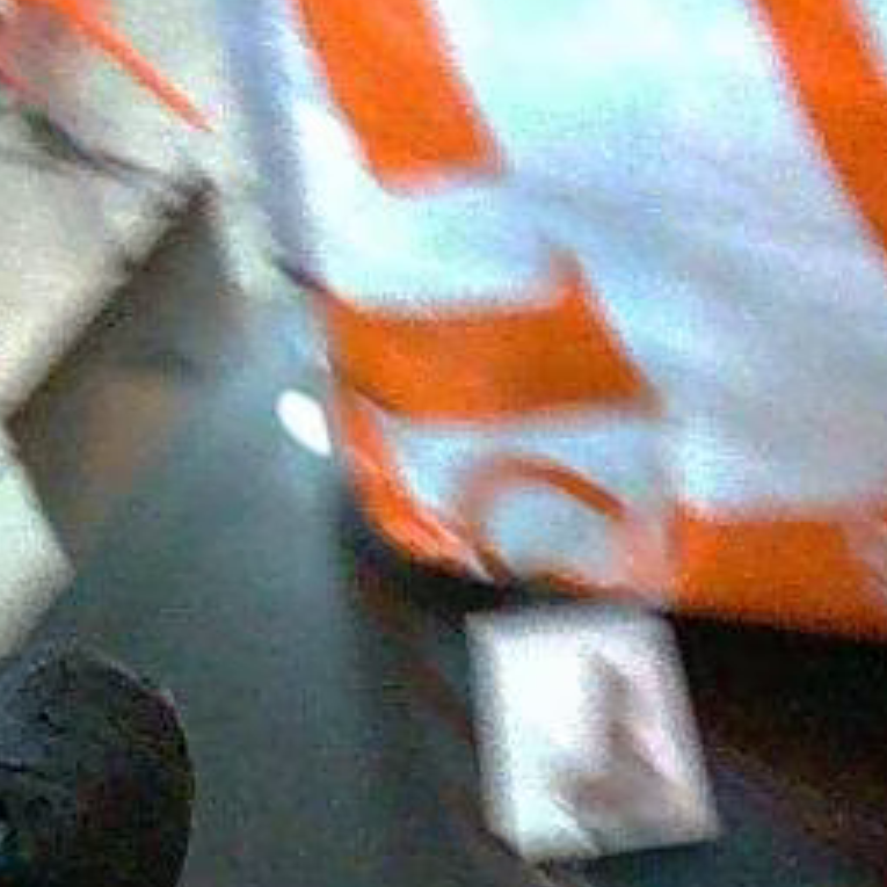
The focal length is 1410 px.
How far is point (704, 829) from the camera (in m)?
0.350
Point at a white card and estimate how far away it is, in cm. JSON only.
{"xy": [593, 756], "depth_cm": 36.8}
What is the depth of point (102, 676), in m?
0.088
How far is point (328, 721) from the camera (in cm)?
39.2
